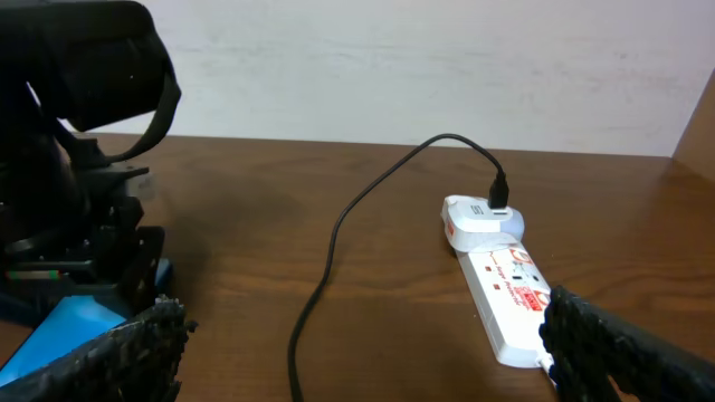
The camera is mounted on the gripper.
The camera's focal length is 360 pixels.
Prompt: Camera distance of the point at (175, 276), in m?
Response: About 0.334 m

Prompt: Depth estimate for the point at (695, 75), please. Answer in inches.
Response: About 21.5 in

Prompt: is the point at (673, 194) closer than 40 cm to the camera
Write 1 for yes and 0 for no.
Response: 0

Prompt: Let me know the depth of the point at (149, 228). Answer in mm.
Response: About 270 mm

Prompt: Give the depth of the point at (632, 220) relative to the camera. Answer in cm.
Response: About 44.1 cm

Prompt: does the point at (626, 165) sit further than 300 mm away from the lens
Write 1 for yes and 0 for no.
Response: 1

